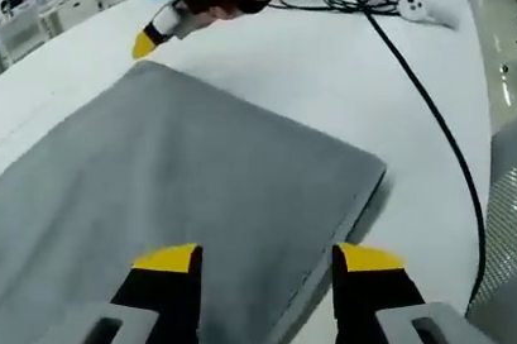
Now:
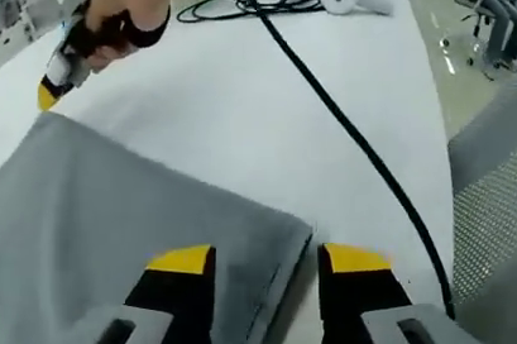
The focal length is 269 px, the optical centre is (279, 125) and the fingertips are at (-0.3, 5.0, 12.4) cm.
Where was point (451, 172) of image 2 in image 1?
[491, 162]
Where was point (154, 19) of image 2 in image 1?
out of view
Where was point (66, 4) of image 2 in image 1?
out of view
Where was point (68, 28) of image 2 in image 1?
out of view
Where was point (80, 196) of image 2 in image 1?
[184, 131]
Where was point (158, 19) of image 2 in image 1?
out of view
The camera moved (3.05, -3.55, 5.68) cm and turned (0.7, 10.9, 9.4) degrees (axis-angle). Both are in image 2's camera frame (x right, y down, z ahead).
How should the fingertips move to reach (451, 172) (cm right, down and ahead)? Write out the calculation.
Match in image 1: (491, 162)
Lens distortion: too large to triangulate
Estimated depth ≈ 18.8 cm
Right of the camera ≈ 14.5 cm
Down from the camera ≈ 3.9 cm
From the fingertips = (right, down, depth) − fingertips = (14.5, 3.9, 18.8) − (-0.3, 5.0, 12.4) = (14.8, -1.1, 6.4) cm
Between the fingers? no
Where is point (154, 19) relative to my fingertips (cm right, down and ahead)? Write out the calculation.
Match in image 1: out of view, so can't triangulate
Estimated depth ≈ 17.7 cm
Right of the camera ≈ -9.4 cm
Down from the camera ≈ -8.0 cm
From the fingertips = (right, down, depth) − fingertips = (-9.4, -8.0, 17.7) − (-0.3, 5.0, 12.4) = (-9.1, -13.0, 5.3) cm
Between the fingers? no
